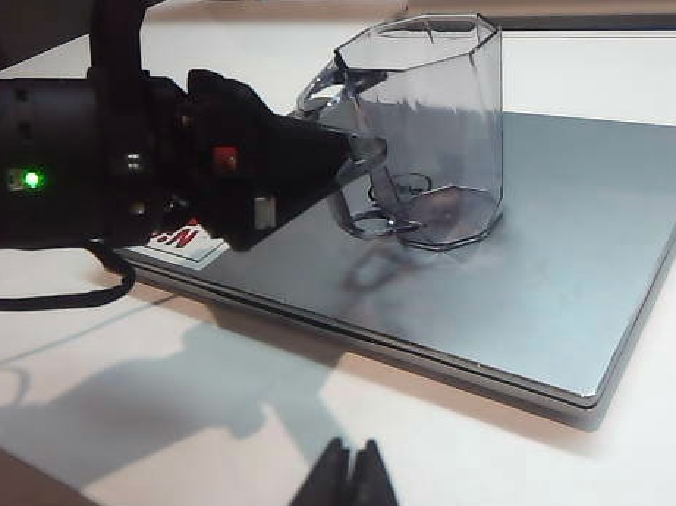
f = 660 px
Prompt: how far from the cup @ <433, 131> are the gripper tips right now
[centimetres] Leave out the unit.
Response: 21.9

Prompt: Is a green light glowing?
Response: Yes, it is.

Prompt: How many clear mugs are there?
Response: There is one clear mug.

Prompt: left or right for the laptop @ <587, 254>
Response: right

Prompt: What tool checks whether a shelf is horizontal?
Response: A spirit level.

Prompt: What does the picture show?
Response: A black robot arm reaches toward the handle of a clear faceted mug standing on a flat grey device, on a white surface.

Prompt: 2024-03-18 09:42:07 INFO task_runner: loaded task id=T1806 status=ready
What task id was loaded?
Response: The task id loaded was T1806.

